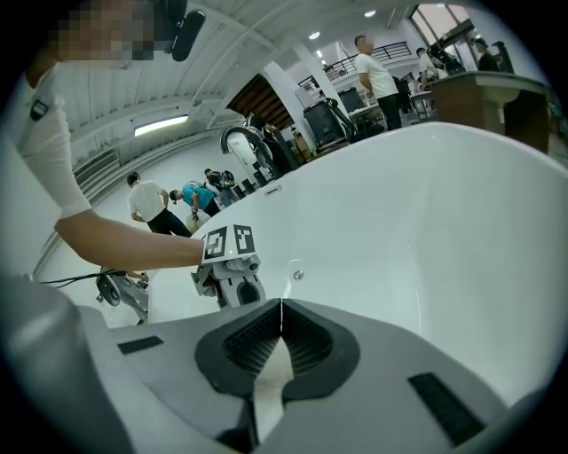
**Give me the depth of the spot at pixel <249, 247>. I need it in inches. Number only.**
9.4

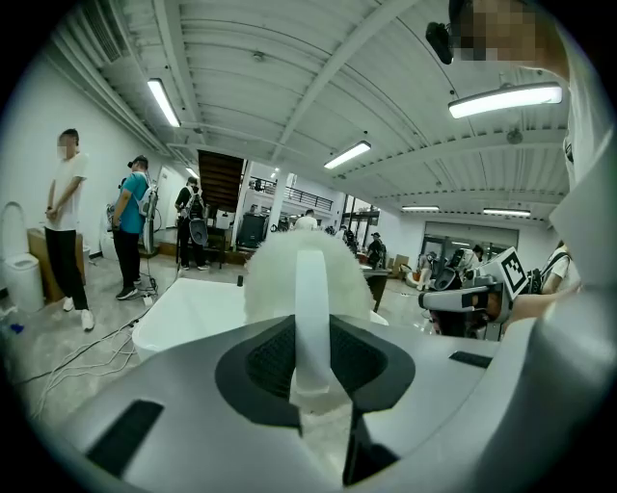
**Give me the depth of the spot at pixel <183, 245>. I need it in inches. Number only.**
85.7

